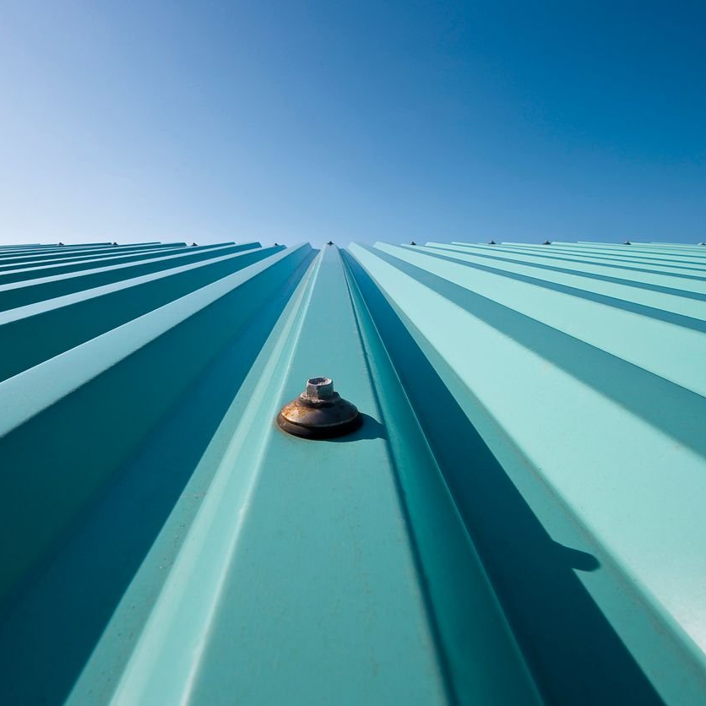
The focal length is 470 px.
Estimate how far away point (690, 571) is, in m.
0.108
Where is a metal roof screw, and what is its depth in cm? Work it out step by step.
Location: (318, 413)
Opposite edges: (277, 414), (357, 410)
Apparent span = √((357 - 277)² + (414 - 410)²) = 80 px
True span ≈ 2.4 cm
Distance = focal length × true span / apparent span = 470 × 2.4 / 80 = 14.1 cm
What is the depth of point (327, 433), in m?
0.138
